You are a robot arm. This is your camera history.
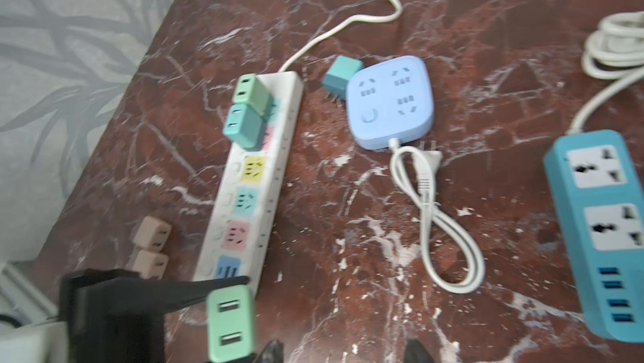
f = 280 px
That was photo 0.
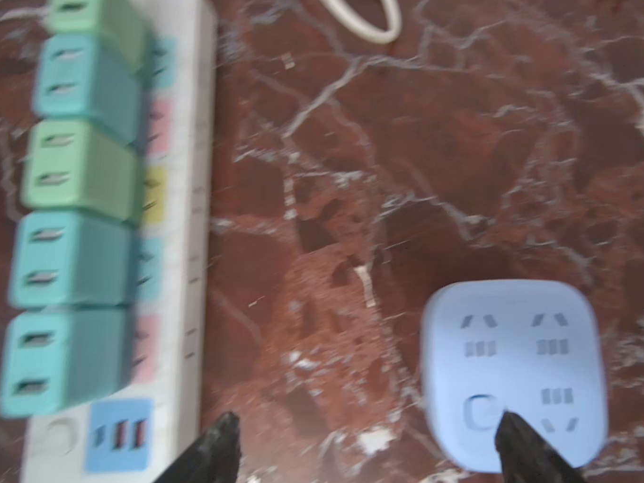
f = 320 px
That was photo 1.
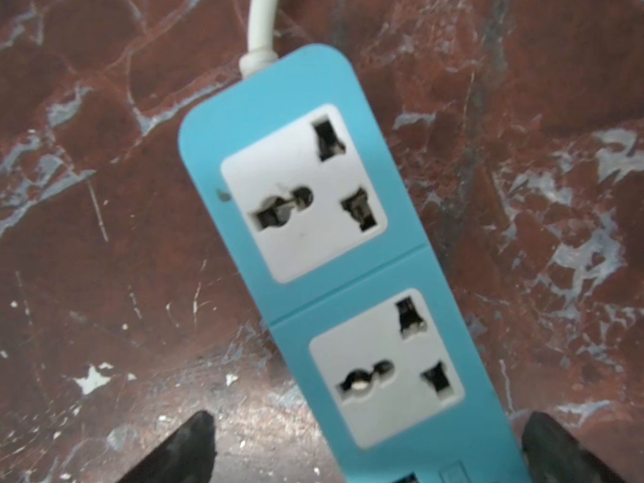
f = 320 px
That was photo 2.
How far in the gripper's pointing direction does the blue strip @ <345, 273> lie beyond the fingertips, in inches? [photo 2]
0.5 inches more.
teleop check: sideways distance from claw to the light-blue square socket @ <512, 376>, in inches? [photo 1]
Just about 3.4 inches to the right.
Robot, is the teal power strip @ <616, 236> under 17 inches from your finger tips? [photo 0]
yes
